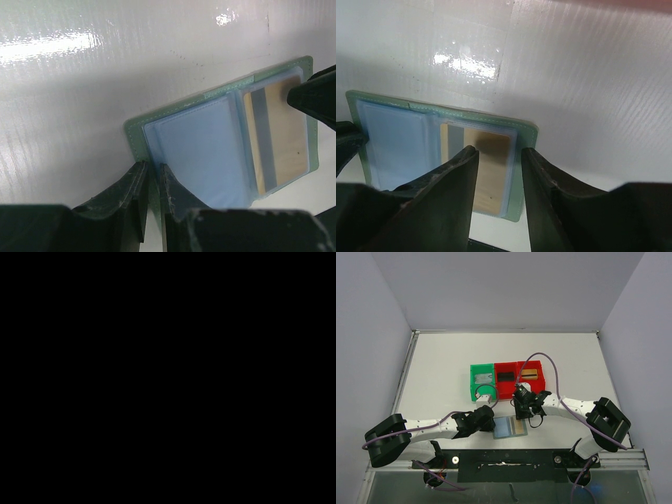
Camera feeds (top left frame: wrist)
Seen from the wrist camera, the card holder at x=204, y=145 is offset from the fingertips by 3.6 centimetres to the right.
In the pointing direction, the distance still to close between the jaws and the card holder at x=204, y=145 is 1.9 centimetres.
